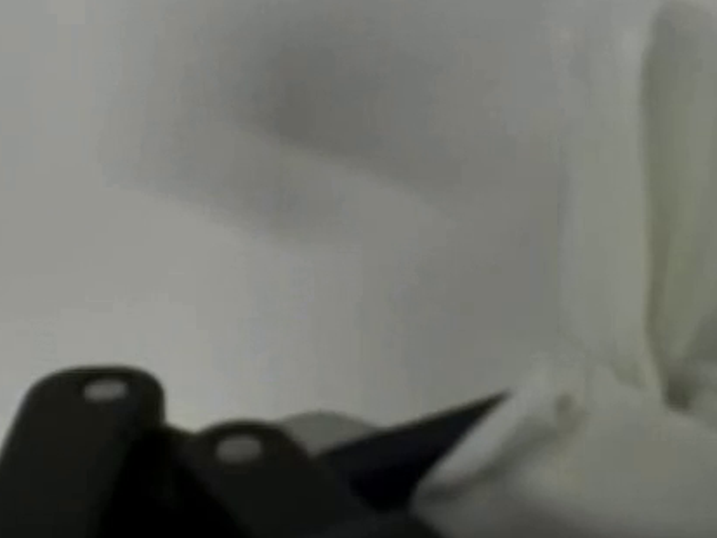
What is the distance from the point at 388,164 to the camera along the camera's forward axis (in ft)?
0.61

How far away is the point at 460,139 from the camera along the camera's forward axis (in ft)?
0.61

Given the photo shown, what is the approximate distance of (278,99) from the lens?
0.18m

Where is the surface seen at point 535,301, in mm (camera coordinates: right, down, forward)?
(27, 5, 194)

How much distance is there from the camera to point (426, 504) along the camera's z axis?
11.7 centimetres

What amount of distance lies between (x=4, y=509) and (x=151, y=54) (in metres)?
0.09

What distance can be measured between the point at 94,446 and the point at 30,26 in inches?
3.27

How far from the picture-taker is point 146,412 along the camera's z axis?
12.5 cm

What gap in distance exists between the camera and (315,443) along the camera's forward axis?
0.419 ft

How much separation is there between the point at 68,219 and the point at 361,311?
0.149 feet

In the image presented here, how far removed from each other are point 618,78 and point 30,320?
0.10 m

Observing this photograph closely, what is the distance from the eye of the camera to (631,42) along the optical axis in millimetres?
146

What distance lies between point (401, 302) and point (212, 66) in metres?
0.04

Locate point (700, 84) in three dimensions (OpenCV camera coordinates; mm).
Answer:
(40, -22, 147)

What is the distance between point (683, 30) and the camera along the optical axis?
0.15 metres

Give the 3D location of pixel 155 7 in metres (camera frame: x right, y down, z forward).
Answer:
(-0.029, -0.037, 0.179)

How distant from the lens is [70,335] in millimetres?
192

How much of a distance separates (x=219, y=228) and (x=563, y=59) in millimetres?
56
